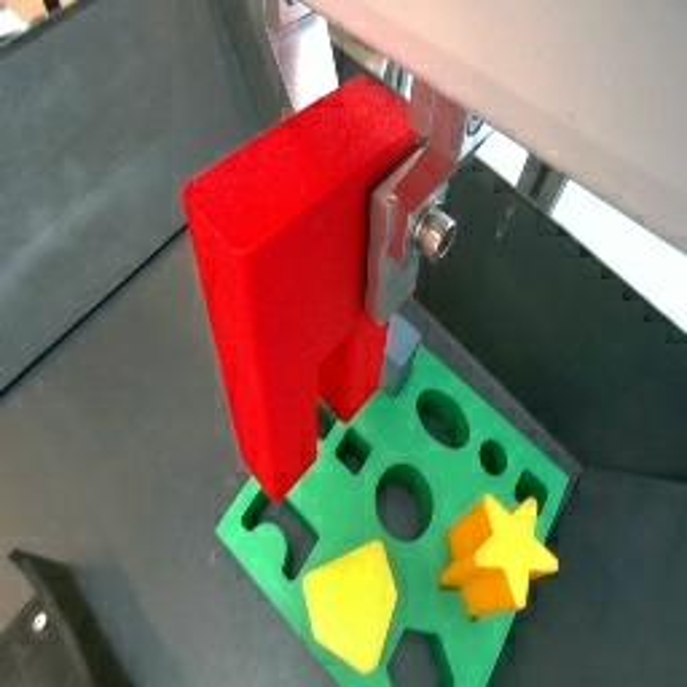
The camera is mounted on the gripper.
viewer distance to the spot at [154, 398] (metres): 0.46
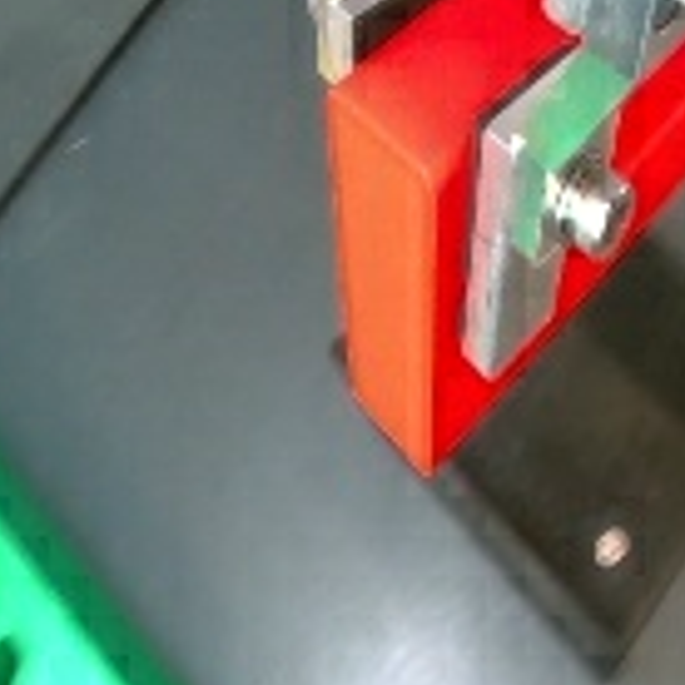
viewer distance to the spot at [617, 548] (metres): 0.28
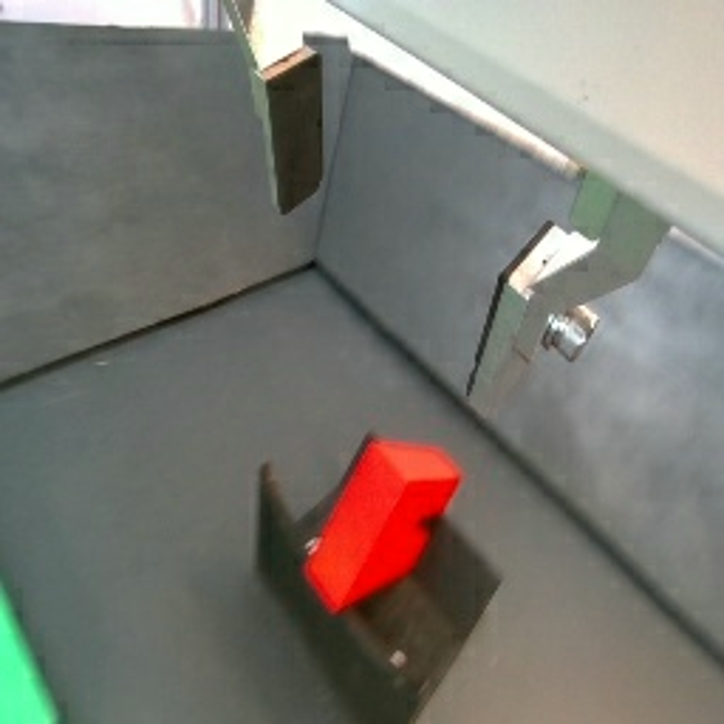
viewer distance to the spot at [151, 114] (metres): 0.42
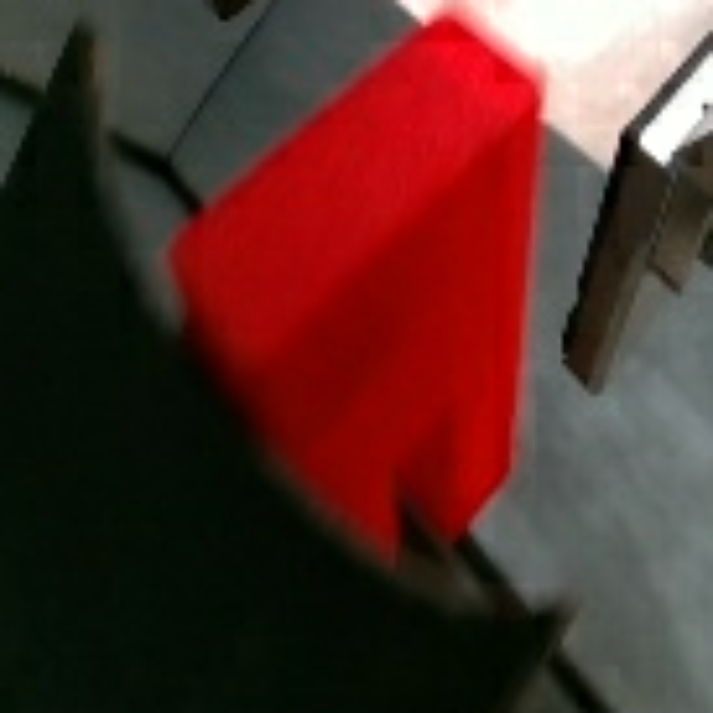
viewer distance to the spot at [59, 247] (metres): 0.15
